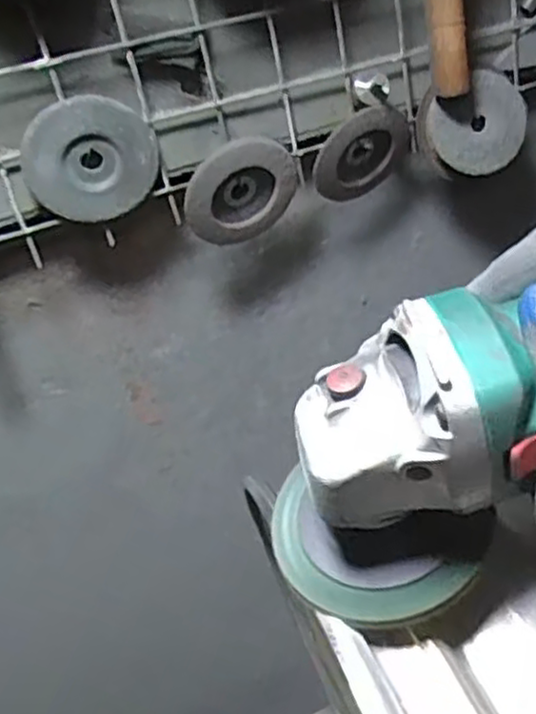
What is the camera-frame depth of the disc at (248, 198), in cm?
57.8
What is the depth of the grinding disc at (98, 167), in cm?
52.7
